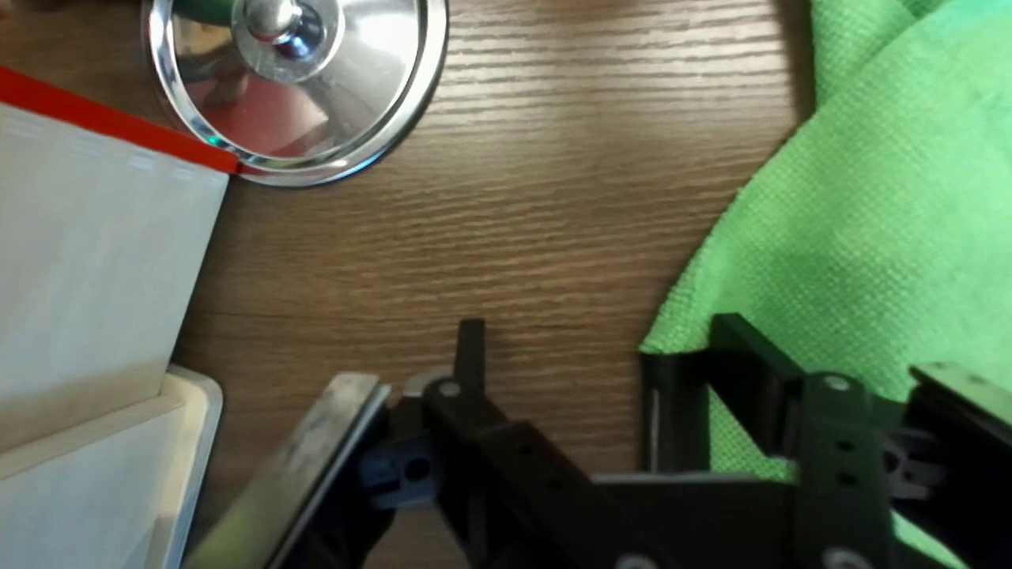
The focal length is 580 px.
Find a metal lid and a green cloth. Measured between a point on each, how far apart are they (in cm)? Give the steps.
Metal lid: at (296, 77), depth ≈ 18.1 cm
Green cloth: at (855, 254), depth ≈ 14.6 cm
Offset across the image ≈ 16.4 cm
Depth offset = 18.1 − 14.6 = 3.5 cm
Total distance = √(offset across the image² + depth offset²) = √(16.4² + 3.5²) = 16.8 cm
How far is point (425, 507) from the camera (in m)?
0.189
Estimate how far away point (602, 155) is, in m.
0.174
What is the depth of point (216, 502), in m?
0.198
